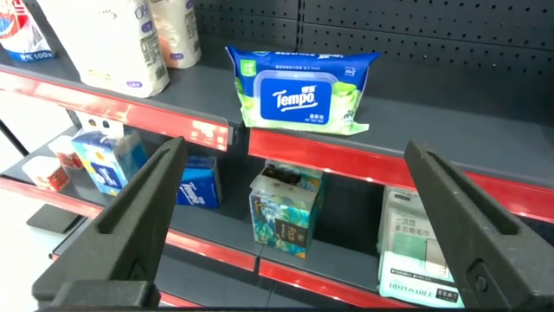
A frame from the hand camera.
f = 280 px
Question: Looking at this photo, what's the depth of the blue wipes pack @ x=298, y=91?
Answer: 0.378 metres.

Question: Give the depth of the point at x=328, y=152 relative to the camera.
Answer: 0.395 metres.

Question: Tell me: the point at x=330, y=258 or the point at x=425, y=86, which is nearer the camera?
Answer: The point at x=425, y=86.

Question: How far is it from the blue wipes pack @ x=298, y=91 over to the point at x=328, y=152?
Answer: 0.092 metres.

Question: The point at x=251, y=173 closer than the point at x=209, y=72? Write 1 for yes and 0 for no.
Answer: 0

